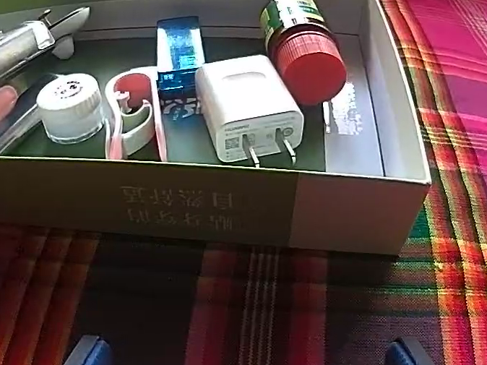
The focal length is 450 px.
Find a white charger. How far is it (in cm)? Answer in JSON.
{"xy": [253, 117], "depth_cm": 15.2}
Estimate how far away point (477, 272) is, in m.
0.137
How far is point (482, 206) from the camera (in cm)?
15.5
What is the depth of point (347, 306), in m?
0.131
